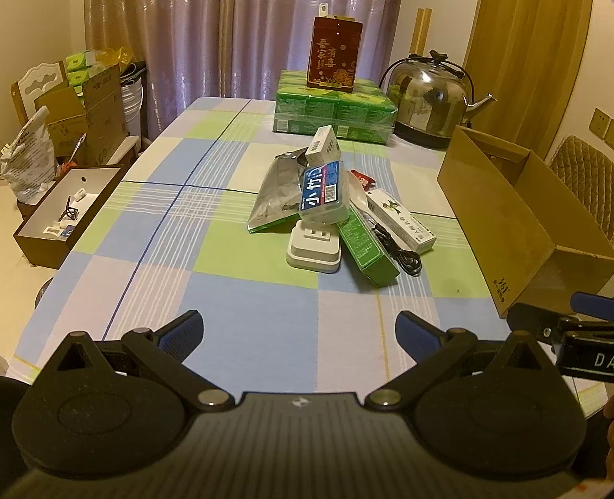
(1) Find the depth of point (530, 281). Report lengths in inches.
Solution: It's about 10.0 in away.
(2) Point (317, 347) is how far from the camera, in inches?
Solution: Looks like 10.7 in.
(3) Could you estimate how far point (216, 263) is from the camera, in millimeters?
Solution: Roughly 326 mm from the viewpoint.
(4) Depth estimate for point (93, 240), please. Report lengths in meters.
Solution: Roughly 0.318 m.
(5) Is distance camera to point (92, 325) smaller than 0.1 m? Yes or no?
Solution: No
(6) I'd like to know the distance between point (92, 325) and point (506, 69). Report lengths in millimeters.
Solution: It's about 1207 mm.
